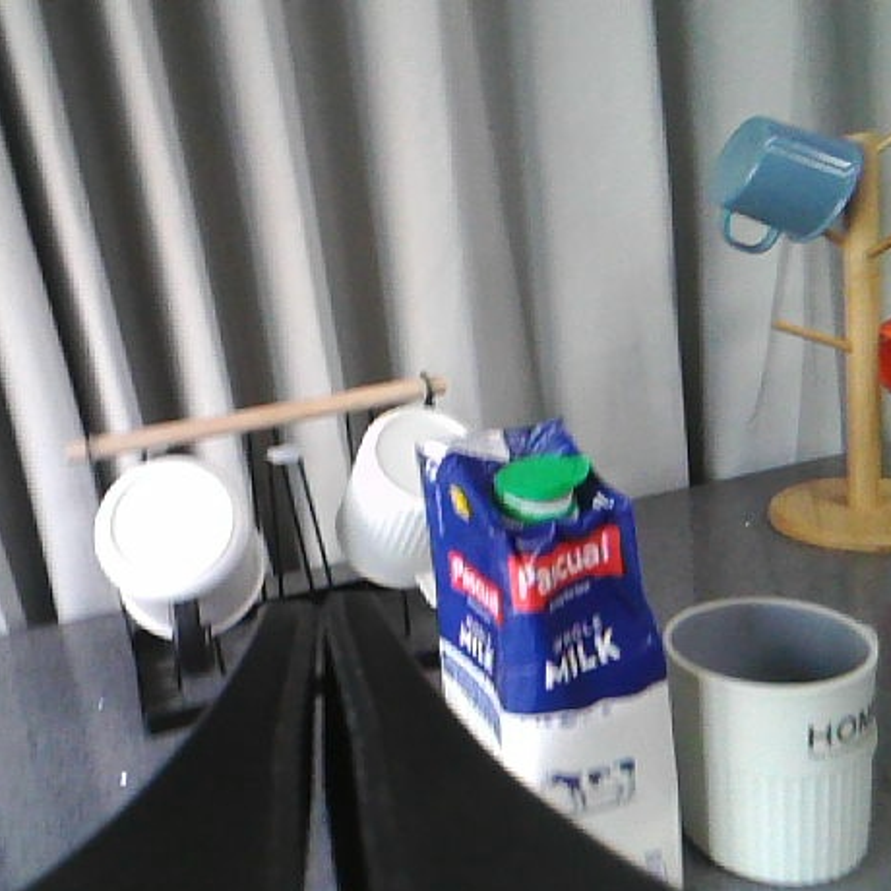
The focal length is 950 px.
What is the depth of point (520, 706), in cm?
34.2
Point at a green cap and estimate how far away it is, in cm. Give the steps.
Position in the image: (533, 485)
Opposite edges: (494, 489), (574, 489)
Size in the image = 574 - 494 = 80 px
Physical size ≈ 2.8 cm
Distance from the camera = focal length · physical size / size in the image = 950 · 2.8 / 80 = 33.2 cm
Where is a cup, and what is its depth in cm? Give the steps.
Position in the image: (769, 812)
Opposite edges: (770, 599), (770, 882)
Size in the image = 882 - 599 = 283 px
Physical size ≈ 11.5 cm
Distance from the camera = focal length · physical size / size in the image = 950 · 11.5 / 283 = 38.6 cm
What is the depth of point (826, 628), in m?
0.407
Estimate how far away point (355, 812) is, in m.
0.077
